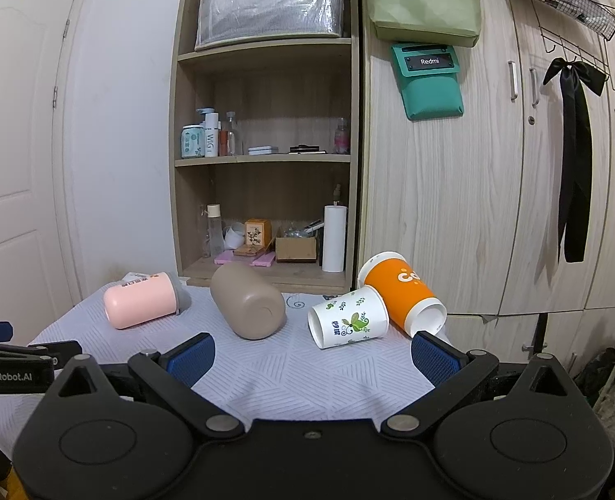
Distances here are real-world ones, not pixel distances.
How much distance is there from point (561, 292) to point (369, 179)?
647 mm

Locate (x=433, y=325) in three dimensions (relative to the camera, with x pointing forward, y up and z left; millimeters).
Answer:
(371, -99, -166)

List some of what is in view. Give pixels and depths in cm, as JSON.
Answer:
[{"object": "pink cup", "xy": [141, 299], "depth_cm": 36.8}, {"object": "taupe cup", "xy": [248, 301], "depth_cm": 34.5}, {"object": "orange paper cup", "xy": [402, 297], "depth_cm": 38.0}]

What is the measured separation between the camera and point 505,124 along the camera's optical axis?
1.817ft

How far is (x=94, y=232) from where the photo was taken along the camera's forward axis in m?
1.21

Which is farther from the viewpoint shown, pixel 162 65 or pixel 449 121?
pixel 162 65

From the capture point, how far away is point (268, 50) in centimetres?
66.2

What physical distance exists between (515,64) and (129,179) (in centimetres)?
140.7

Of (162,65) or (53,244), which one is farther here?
(53,244)

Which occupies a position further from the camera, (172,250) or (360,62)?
(172,250)

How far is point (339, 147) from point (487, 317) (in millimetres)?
658

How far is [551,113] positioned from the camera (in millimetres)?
519

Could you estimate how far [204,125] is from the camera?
2.466ft

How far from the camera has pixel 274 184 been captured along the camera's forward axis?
3.286 feet

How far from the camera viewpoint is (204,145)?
752mm

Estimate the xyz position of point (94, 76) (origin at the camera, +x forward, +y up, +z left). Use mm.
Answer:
(983, 818, 981)

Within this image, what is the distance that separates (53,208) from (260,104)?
1.07m

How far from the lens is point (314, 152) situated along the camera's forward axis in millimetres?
853
